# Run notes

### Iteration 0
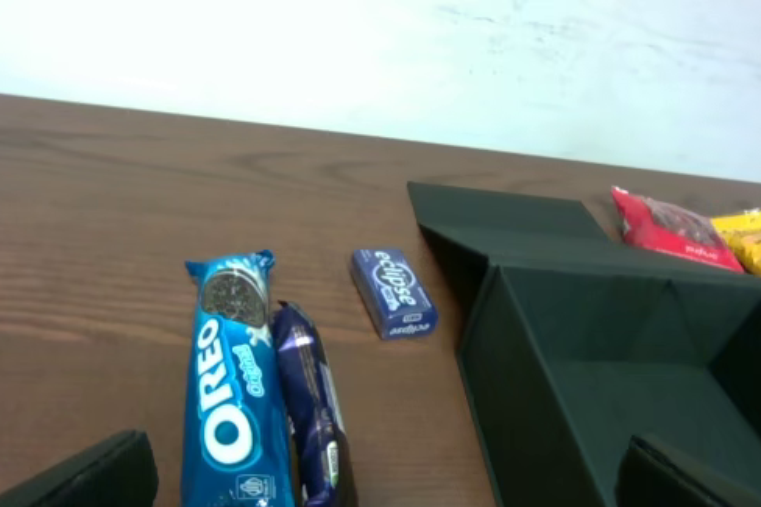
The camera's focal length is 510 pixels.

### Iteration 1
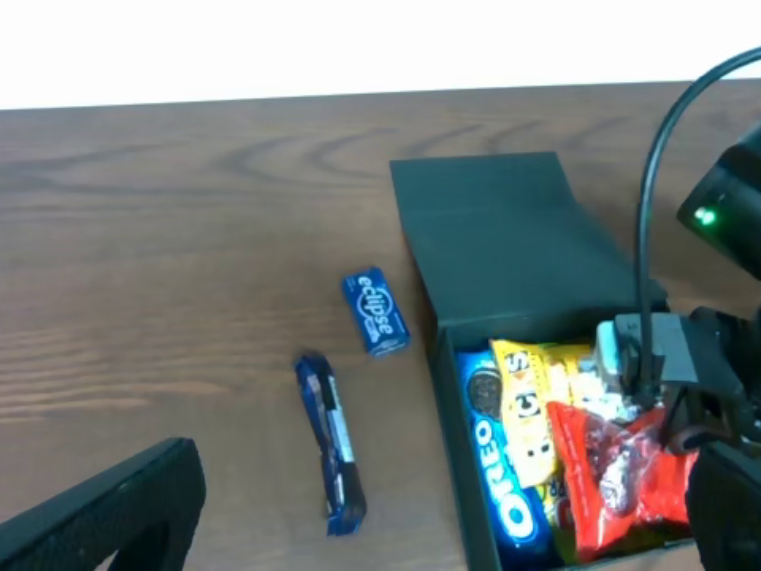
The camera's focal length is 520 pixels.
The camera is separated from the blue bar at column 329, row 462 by 38.7 centimeters.
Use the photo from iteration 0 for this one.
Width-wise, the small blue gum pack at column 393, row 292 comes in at 4.1 centimeters.
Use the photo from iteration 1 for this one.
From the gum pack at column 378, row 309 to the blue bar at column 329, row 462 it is 13.5 centimeters.
